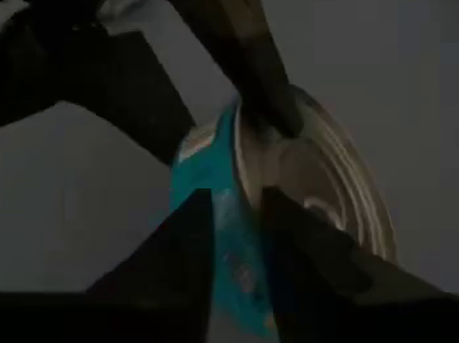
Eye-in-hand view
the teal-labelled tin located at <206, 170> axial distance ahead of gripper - 1.1 cm
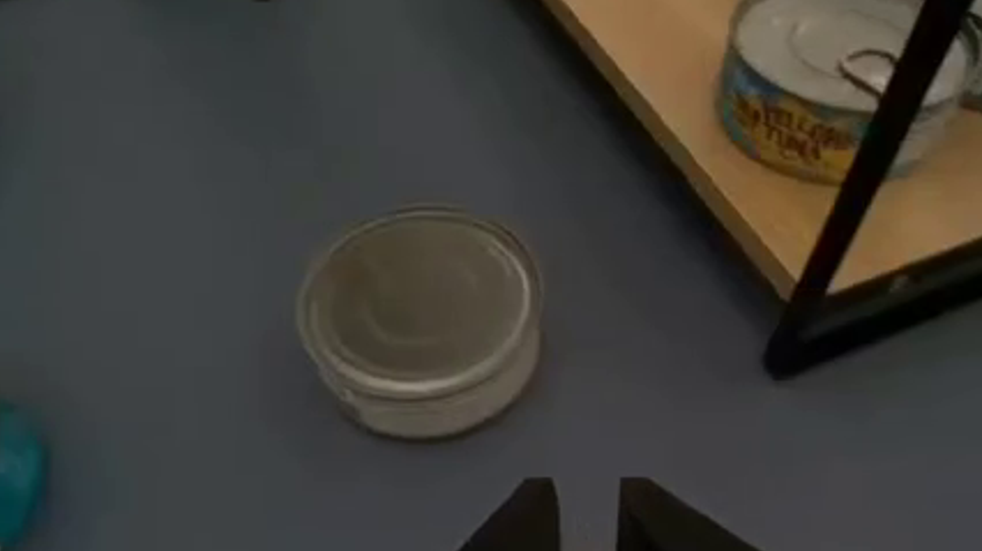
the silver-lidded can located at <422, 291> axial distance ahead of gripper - 16.0 cm
